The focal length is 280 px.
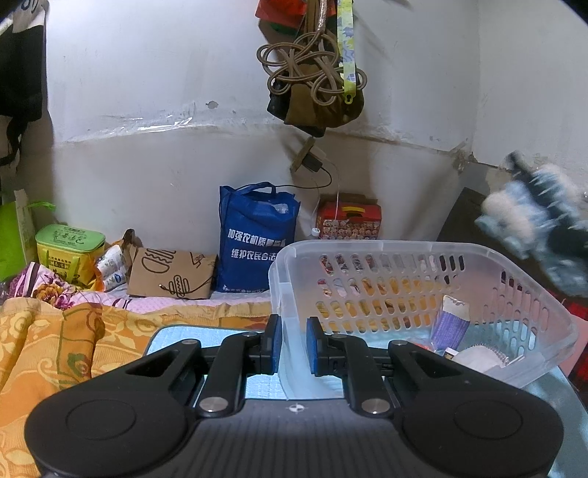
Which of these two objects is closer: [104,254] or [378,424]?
[378,424]

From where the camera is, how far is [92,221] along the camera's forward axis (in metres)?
0.774

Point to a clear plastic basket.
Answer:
(514, 291)

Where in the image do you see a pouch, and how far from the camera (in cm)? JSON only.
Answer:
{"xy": [315, 84], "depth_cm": 58.1}

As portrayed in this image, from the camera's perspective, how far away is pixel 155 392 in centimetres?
5.9

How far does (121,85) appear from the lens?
23.81 inches

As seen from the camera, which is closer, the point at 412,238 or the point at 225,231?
the point at 225,231

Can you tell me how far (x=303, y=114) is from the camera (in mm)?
636

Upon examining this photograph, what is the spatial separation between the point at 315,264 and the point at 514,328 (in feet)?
0.756

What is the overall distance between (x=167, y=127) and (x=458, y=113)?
1.177 metres

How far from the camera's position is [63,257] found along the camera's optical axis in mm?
646

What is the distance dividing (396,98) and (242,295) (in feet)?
3.004

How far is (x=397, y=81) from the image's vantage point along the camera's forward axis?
825 millimetres

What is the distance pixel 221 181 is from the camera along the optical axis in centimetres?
85.3

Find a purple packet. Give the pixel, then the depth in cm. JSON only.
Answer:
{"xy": [450, 322], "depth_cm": 26.0}

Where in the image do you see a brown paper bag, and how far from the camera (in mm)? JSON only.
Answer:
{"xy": [171, 274], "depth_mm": 855}

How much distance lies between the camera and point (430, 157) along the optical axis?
1011mm

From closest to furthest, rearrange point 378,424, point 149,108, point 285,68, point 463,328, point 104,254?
1. point 378,424
2. point 463,328
3. point 285,68
4. point 149,108
5. point 104,254

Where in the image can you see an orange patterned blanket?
(56, 350)

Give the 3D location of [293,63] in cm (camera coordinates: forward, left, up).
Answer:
(56.7, 0.1, 50.6)

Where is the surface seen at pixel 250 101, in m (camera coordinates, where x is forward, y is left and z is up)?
(0.759, 0.139, 0.508)

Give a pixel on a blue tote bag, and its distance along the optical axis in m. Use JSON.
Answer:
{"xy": [253, 238], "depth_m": 0.825}

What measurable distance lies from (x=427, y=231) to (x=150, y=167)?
3.910 feet
